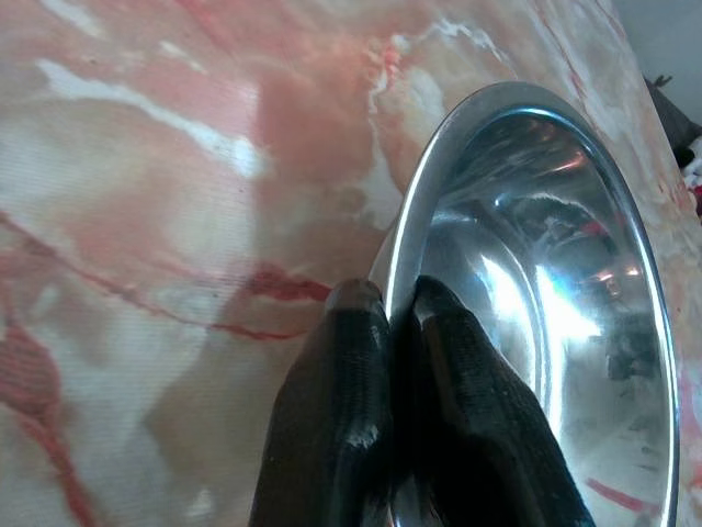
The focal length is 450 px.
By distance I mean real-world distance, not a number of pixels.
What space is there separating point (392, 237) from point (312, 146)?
0.098m

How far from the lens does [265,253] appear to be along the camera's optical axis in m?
0.146

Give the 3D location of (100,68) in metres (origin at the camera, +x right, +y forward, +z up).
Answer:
(-0.078, 0.135, 0.060)

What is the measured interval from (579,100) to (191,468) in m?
0.378

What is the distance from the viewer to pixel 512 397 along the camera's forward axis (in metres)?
0.063

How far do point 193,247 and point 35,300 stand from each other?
41 mm

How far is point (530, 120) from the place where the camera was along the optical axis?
134mm

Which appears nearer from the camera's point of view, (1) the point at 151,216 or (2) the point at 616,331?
(1) the point at 151,216

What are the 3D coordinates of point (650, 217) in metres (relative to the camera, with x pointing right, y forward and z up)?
(0.244, 0.367, 0.040)

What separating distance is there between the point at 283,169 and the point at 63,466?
108 mm

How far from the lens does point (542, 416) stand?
0.064 metres

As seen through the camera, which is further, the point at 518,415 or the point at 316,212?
the point at 316,212

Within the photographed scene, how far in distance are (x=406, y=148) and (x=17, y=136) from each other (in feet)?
0.471

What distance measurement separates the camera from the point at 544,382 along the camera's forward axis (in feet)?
0.635

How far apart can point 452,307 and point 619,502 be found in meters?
0.150

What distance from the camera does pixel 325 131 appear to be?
0.591ft

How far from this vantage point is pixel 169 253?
128 mm

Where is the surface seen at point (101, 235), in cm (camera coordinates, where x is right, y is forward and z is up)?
(-6.8, 11.9, 0.8)

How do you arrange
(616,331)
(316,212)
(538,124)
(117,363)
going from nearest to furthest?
(117,363), (538,124), (316,212), (616,331)

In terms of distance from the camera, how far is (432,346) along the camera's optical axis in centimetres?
7.0

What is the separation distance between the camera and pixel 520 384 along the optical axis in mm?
67

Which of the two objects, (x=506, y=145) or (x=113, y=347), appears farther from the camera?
(x=506, y=145)

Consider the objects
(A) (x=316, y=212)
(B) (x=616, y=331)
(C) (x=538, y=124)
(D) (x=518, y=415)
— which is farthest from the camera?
(B) (x=616, y=331)
